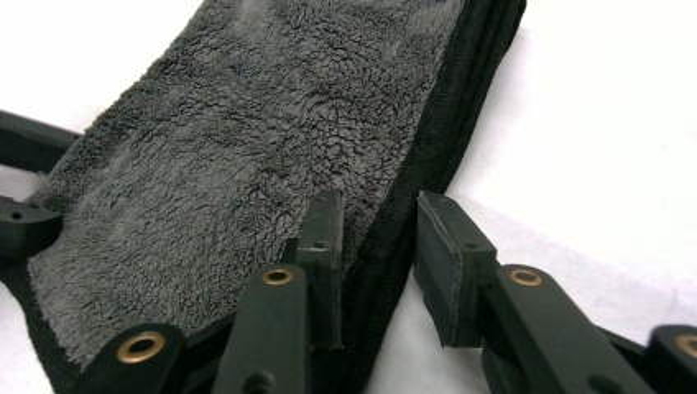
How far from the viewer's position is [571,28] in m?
0.14

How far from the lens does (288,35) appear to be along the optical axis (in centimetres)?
15.3

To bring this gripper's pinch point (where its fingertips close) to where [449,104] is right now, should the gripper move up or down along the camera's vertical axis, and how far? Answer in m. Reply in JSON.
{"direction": "up", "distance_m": 0.033}

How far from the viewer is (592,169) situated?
0.11m

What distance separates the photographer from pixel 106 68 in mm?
222

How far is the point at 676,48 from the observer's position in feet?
0.41

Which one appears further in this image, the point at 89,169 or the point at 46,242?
the point at 89,169

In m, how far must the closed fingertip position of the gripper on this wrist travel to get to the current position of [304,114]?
0.04

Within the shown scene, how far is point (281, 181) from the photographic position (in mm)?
114

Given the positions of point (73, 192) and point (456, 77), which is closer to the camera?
point (456, 77)

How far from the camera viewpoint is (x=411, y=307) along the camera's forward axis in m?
0.09

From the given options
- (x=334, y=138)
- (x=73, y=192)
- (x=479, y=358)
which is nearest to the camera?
(x=479, y=358)

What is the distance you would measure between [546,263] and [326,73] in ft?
0.32

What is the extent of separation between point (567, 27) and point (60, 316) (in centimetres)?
20.6

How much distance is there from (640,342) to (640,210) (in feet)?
0.12

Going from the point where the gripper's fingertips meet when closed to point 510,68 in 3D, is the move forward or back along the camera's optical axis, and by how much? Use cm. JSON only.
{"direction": "forward", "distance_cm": 2.8}

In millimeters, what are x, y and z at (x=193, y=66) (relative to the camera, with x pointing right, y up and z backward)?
(-70, 59, -160)

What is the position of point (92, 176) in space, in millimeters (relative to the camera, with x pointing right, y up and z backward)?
(-101, 8, -141)

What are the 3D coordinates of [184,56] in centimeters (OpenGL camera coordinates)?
(-7.4, 6.4, -16.2)

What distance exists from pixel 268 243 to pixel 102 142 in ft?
0.32

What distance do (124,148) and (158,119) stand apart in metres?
0.02

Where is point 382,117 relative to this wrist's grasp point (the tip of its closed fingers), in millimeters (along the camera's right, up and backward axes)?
(2, 32, -2)

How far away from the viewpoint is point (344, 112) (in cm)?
12.1

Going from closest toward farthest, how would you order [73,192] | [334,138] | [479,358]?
[479,358] → [334,138] → [73,192]

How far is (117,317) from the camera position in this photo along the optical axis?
0.10m

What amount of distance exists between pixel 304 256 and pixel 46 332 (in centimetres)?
9.0

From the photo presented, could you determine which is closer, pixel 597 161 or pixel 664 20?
pixel 597 161
